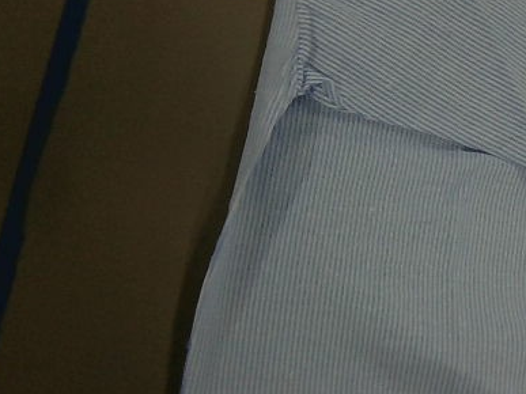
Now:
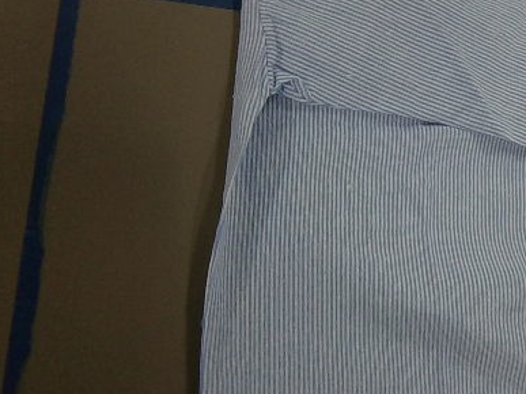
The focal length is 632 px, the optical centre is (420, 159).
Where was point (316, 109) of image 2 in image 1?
[346, 118]
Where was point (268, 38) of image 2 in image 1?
[302, 32]
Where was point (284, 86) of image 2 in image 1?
[314, 88]
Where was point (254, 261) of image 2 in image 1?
[255, 281]
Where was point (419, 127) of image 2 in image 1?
[459, 152]
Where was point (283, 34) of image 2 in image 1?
[322, 29]
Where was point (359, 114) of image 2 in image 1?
[393, 130]
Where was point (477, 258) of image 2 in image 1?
[505, 309]
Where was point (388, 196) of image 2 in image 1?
[414, 225]
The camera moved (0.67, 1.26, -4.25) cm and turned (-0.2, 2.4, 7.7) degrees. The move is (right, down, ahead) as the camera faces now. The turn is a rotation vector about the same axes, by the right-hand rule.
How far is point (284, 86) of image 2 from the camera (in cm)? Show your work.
Match in image 1: (314, 88)
Lens distortion: small
With the camera's turn undone = (314, 88) rotated by (0.2, -2.4, -7.7) degrees = (278, 102)
Disparity in y = 102 - 86 = 16 px
Pixels from centre = 102 - 159 = -57 px
Depth = (focal length · move down - pixels from centre · move ahead) / disparity = (632 · 1.26 - (-57) · (-4.25)) / 16 = (796.32 - 242.25) / 16 = 554.07 / 16 = 34.6 cm
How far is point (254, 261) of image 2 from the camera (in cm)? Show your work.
Match in image 1: (255, 281)
Lens distortion: small
With the camera's turn undone = (255, 281) rotated by (0.2, -2.4, -7.7) degrees = (245, 303)
Disparity in y = 303 - 261 = 42 px
Pixels from centre = 303 - 159 = 144 px
Depth = (focal length · move down - pixels from centre · move ahead) / disparity = (632 · 1.26 - 144 · (-4.25)) / 42 = (796.32 - (-612)) / 42 = 1408.32 / 42 = 33.5 cm
